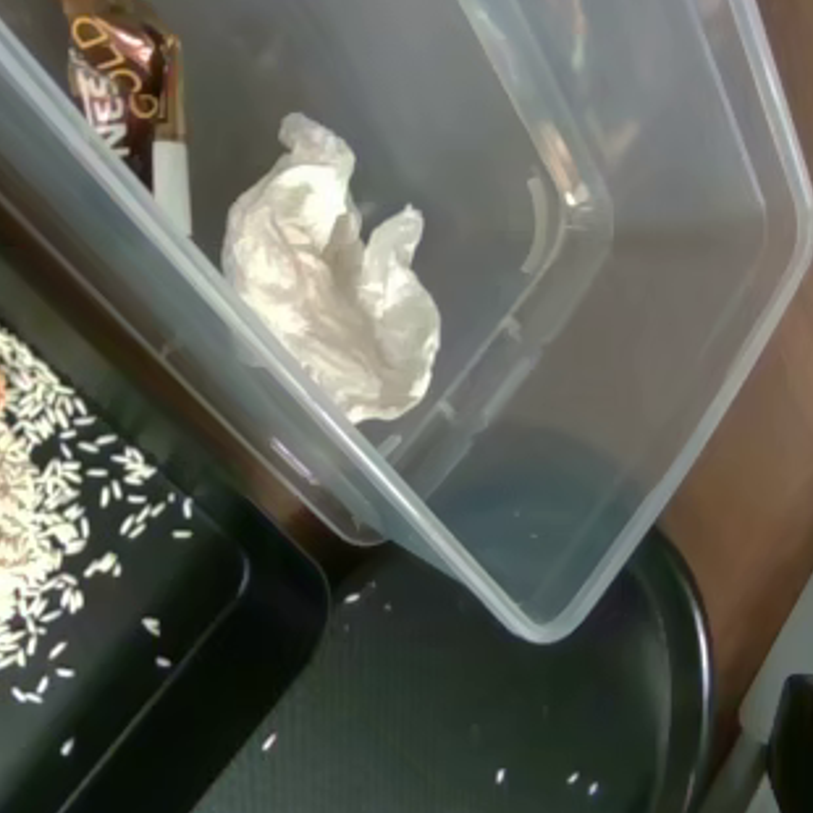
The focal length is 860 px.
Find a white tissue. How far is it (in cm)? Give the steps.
Location: (337, 292)
Endpoints: (261, 184), (431, 366)
Span in pixels = √((431 - 261)² + (366 - 184)²) = 249 px
True span ≈ 7.2 cm
Depth = focal length · true span / span in pixels = 860 · 7.2 / 249 = 24.9 cm
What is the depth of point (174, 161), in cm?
22.2
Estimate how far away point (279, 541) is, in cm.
30.5
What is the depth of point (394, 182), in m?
0.312
